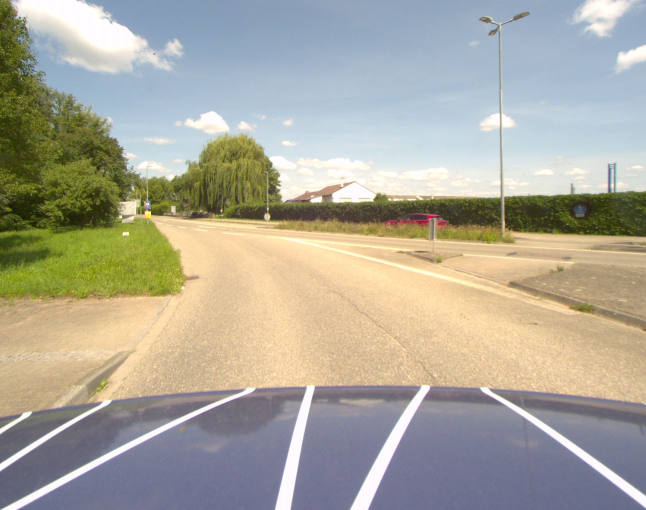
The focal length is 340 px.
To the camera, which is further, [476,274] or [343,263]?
[343,263]

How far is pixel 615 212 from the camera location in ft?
64.5

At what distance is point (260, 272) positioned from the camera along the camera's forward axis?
986cm

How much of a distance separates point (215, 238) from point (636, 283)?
61.3 feet

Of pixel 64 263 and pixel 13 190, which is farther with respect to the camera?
pixel 64 263

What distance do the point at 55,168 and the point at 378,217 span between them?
30.2 metres

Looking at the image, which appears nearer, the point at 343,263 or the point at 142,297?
the point at 142,297

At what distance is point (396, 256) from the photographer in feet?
42.7

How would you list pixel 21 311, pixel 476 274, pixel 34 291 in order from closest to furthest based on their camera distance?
1. pixel 21 311
2. pixel 34 291
3. pixel 476 274

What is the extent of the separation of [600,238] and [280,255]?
18950 millimetres

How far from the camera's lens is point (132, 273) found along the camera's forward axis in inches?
333

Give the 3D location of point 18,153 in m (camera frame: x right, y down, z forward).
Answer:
(-9.44, -3.14, 9.88)

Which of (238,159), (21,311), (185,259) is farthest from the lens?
(238,159)

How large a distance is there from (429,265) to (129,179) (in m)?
41.2

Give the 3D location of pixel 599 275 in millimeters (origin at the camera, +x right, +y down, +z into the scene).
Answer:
(6541, 442, 8410)

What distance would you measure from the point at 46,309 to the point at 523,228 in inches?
982

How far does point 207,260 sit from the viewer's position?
12.2m

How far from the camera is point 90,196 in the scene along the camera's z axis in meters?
29.0

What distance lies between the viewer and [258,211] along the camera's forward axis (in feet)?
163

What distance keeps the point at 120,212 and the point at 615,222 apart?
39411 mm

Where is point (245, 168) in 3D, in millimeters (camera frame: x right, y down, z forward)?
(-14218, -15597, 59406)

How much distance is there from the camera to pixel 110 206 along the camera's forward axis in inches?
1209

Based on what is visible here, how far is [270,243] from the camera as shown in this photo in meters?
17.1
